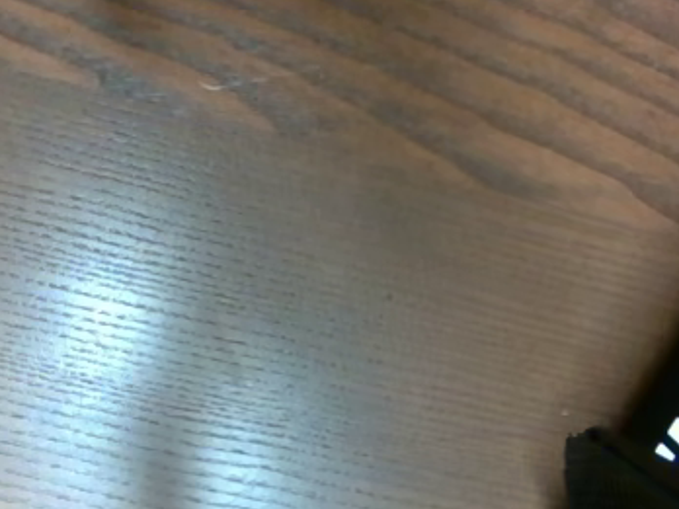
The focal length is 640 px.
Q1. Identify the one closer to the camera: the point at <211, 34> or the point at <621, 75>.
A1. the point at <211, 34>

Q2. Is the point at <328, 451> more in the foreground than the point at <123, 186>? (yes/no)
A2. no

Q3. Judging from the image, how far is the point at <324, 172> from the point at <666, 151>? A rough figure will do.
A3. 0.13 m

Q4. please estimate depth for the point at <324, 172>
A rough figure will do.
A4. 0.22 m

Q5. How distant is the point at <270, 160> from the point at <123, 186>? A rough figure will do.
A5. 0.05 m

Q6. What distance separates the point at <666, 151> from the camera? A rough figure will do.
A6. 0.24 m

